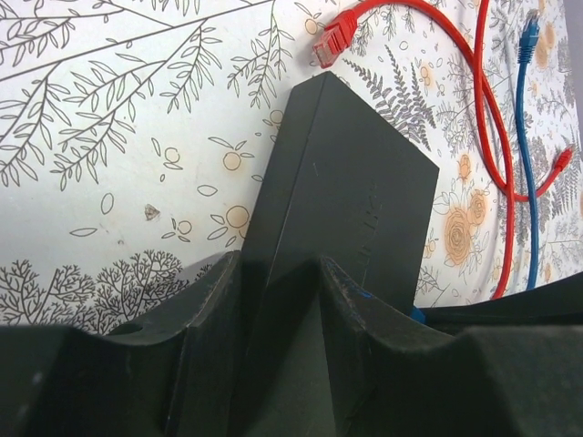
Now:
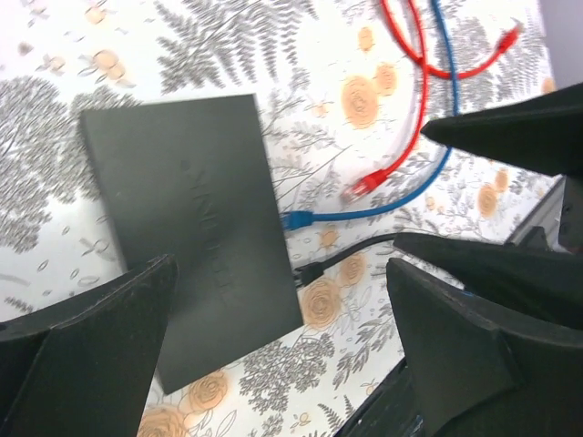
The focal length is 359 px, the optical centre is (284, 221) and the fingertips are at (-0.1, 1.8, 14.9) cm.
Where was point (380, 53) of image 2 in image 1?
[474, 180]
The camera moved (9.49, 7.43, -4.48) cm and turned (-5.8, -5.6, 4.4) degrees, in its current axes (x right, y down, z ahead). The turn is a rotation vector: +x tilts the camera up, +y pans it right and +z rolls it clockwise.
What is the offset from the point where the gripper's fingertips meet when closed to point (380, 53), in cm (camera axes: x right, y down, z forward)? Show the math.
Match in image 1: (474, 180)
Lens distortion: small
With the camera's turn undone = (474, 180) rotated by (5.8, 5.6, -4.4) degrees = (520, 122)
Shift in x = 520 - 380 = 140 px
Pixels from centre = 520 - 284 = 236 px
Depth = (focal length · move right - pixels from centre · move ahead) / shift = (359 · 9.49 - 236 · (-4.48)) / 140 = (3406.91 - (-1057.28)) / 140 = 4464.19 / 140 = 31.9 cm
Right of the camera ≈ 8.6 cm
Down from the camera ≈ -15.2 cm
Offset = (right, down, depth) - fingertips = (8.6, -15.2, 31.9) - (-0.1, 1.8, 14.9) = (8.7, -17.0, 17.0) cm
Between the fingers? no
